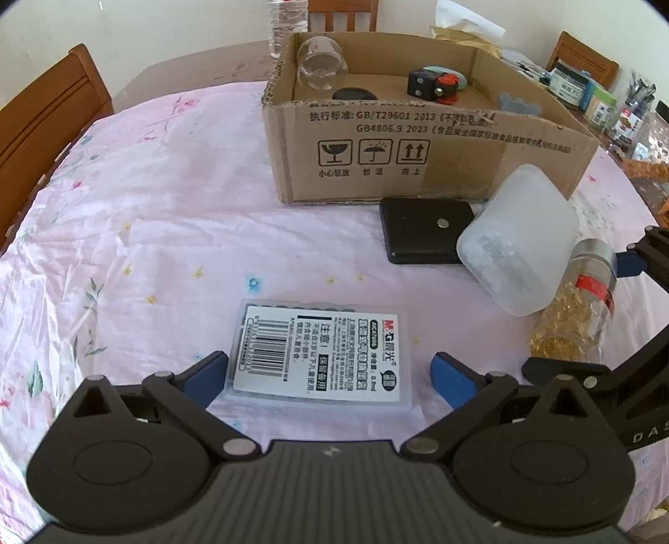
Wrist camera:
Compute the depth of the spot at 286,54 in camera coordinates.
About 0.225m
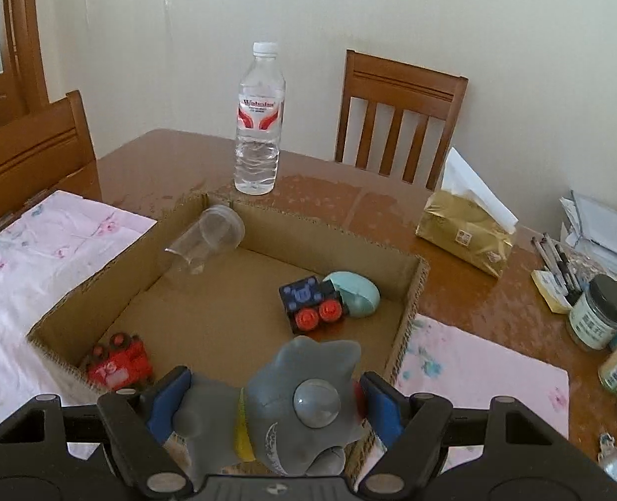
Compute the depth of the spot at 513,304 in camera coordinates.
About 0.418m
